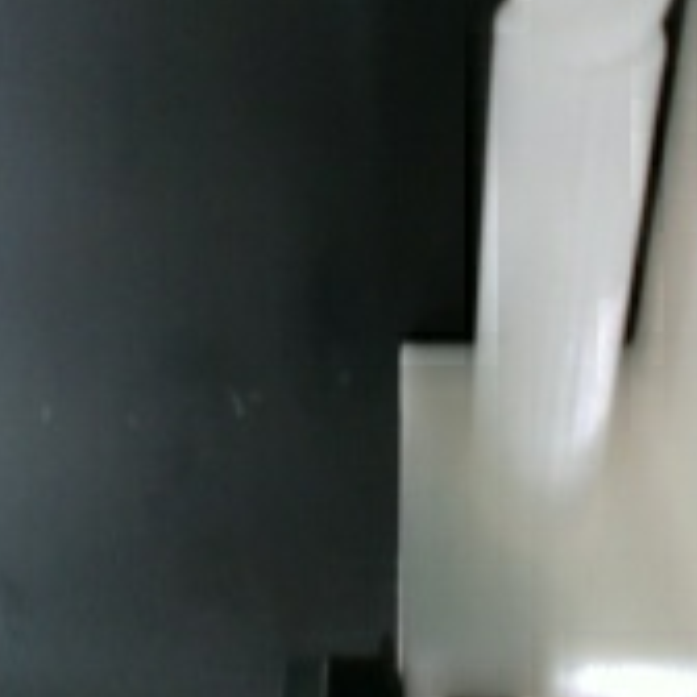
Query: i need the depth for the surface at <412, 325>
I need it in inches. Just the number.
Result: 3.5
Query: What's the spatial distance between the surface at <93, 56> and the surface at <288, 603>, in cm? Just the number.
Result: 5.6
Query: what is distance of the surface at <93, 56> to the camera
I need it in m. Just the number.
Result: 0.080
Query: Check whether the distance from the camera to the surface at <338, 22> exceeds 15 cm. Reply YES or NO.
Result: NO
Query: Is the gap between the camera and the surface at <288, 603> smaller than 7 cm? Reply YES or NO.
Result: NO
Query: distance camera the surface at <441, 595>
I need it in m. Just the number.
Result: 0.065
